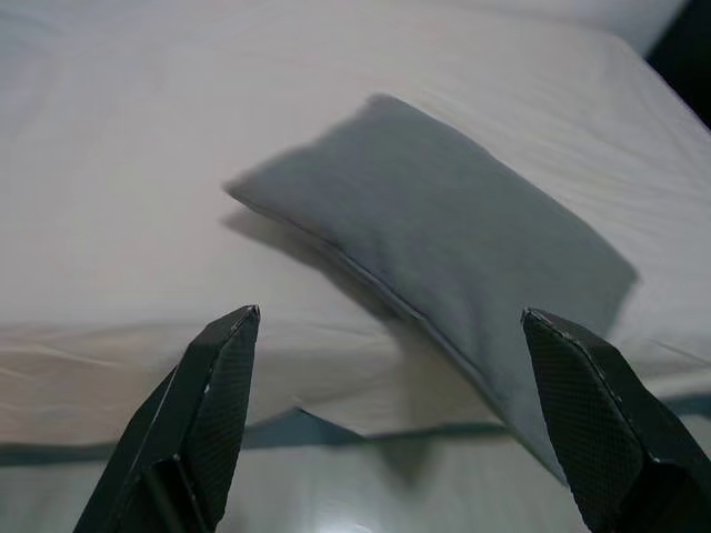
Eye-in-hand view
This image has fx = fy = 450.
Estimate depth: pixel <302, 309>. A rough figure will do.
17 inches
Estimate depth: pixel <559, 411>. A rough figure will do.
4 inches
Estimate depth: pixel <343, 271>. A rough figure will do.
18 inches
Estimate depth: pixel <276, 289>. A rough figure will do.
17 inches
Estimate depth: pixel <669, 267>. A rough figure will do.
21 inches
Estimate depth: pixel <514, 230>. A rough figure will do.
16 inches
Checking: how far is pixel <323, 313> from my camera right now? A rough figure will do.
17 inches
